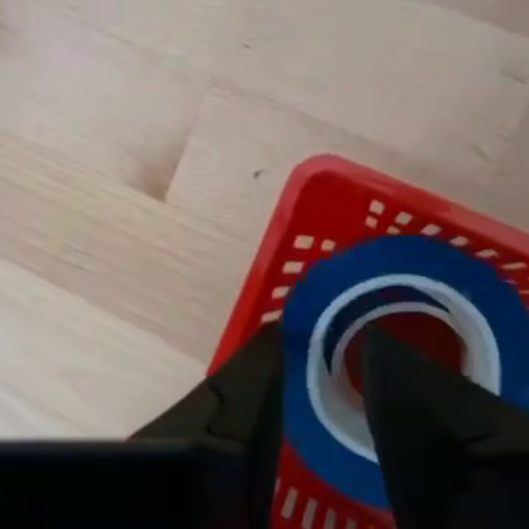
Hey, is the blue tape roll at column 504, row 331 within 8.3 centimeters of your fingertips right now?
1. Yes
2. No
1. Yes
